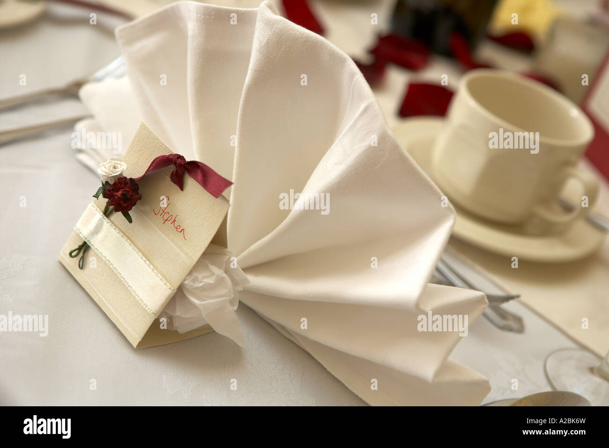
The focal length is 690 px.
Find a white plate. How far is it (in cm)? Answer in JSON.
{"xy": [493, 232], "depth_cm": 44.5}
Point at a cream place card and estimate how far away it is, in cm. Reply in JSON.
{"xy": [145, 235], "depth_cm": 31.3}
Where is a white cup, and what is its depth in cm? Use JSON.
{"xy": [513, 168], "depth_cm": 43.1}
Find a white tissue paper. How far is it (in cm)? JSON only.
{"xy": [209, 295], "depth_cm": 29.9}
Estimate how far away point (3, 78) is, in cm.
45.9
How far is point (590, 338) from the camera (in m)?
0.406
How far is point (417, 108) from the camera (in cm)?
59.2
